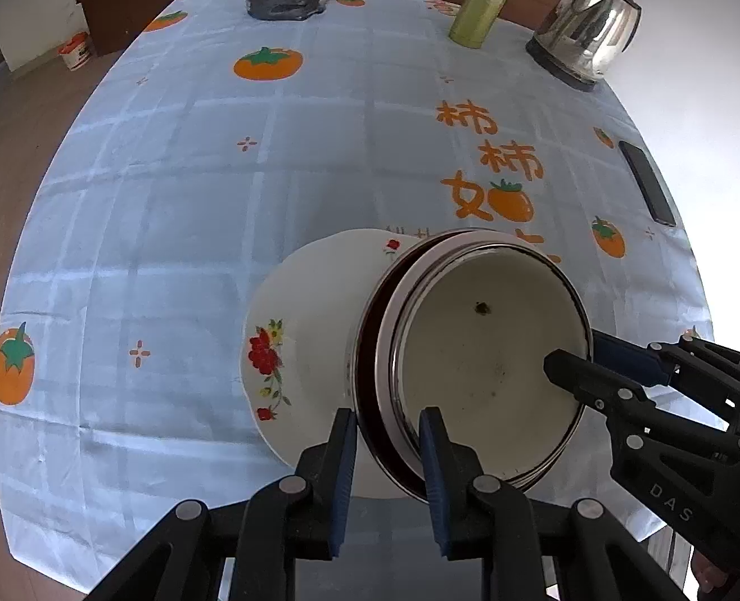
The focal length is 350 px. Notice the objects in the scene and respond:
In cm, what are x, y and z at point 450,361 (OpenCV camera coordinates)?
(4.2, 3.1, 17.3)

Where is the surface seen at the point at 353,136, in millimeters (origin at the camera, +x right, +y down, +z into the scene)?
(-18, -170, 329)

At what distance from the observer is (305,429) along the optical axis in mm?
205

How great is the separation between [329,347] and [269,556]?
0.619ft

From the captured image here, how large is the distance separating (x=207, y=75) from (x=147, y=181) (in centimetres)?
18.2

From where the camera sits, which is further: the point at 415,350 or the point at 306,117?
the point at 306,117

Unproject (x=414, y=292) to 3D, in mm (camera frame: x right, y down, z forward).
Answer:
(17, -3, 128)

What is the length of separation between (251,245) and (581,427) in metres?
0.339

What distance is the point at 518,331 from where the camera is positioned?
0.566 ft

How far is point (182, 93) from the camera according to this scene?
1.065ft

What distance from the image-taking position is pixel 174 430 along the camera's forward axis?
8.51 inches

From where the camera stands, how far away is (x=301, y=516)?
0.224 ft

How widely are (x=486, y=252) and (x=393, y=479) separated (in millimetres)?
102

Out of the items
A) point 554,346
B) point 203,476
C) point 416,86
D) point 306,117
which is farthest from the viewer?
point 416,86

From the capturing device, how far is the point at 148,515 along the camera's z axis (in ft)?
0.619

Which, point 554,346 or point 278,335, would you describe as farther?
point 278,335

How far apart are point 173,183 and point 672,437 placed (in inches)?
15.69

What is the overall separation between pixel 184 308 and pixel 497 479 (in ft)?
0.830

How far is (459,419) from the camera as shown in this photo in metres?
0.164

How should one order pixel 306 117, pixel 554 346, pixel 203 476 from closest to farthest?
pixel 554 346 < pixel 203 476 < pixel 306 117

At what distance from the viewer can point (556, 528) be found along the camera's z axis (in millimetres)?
59

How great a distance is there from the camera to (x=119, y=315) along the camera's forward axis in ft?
0.773

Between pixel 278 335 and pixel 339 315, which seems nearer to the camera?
pixel 278 335
